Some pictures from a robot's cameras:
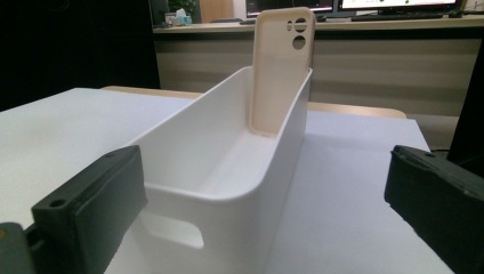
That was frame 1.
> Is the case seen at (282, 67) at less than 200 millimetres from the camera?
nope
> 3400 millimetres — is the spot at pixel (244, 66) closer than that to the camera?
yep
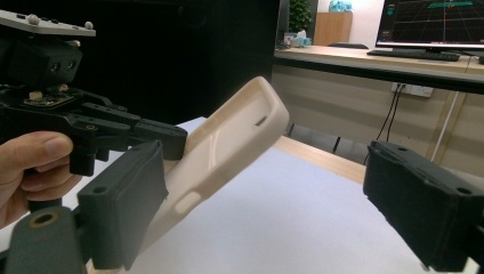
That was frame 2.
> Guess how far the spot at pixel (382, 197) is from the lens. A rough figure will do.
92 millimetres
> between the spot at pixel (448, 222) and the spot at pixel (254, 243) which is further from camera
the spot at pixel (254, 243)
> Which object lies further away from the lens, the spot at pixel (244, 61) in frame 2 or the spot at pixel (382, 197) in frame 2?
the spot at pixel (244, 61) in frame 2
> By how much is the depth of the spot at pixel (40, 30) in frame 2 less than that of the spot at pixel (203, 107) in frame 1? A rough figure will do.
98 millimetres
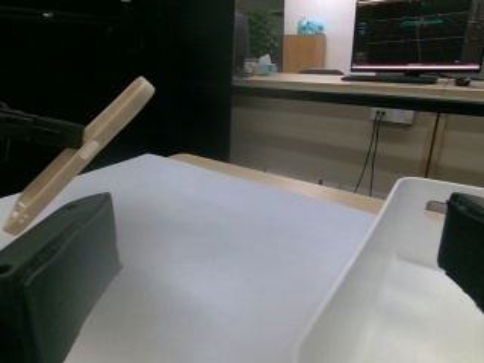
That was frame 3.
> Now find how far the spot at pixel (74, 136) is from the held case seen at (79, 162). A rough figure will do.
71 millimetres
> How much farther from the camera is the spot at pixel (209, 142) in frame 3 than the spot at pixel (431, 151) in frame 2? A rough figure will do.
361 millimetres
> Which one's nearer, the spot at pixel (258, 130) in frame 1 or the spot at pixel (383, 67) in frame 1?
the spot at pixel (258, 130) in frame 1
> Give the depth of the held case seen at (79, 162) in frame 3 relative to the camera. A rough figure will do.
261 millimetres
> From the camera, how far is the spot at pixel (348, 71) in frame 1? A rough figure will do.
1416 millimetres
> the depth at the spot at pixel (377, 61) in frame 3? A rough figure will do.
1709 millimetres
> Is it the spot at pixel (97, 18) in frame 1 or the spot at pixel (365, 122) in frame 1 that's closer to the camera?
the spot at pixel (365, 122) in frame 1
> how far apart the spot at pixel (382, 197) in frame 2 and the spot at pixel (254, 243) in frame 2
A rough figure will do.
236 millimetres
